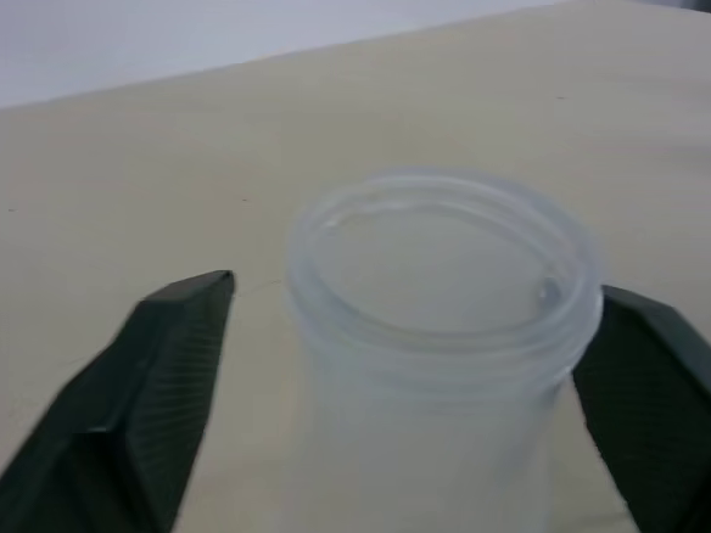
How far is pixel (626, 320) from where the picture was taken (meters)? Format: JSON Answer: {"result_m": 0.075}
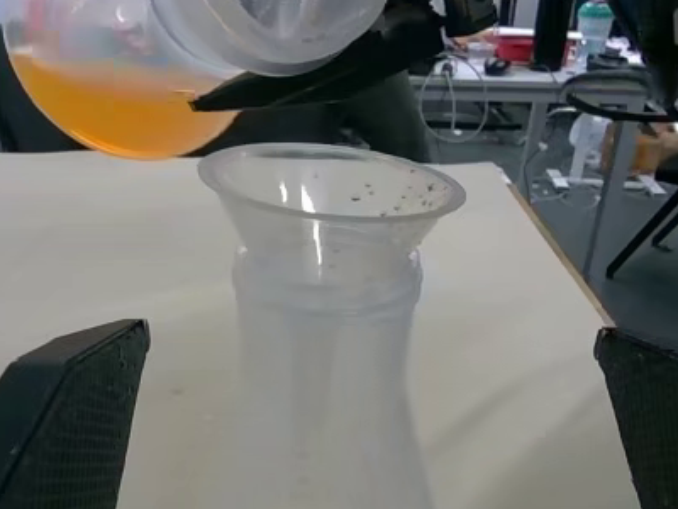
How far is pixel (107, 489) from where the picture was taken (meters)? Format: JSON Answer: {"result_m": 0.079}
